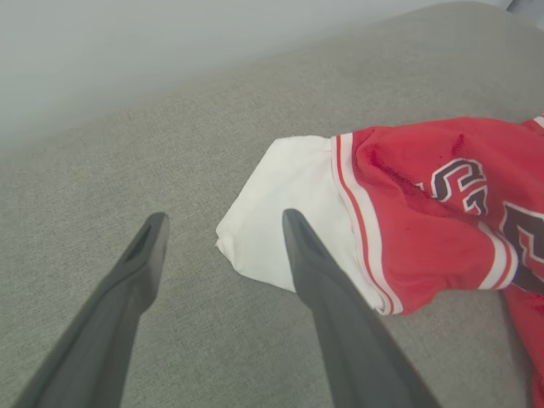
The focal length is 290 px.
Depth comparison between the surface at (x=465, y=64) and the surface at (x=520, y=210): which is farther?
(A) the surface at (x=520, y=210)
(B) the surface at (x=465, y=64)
B
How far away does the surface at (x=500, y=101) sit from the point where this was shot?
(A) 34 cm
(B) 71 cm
A
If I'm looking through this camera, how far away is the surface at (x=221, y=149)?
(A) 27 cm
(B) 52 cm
A
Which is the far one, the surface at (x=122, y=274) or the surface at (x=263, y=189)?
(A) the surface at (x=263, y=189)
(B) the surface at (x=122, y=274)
A
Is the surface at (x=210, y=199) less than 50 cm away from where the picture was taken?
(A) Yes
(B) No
A
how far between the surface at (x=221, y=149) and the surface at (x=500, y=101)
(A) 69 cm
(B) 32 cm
B
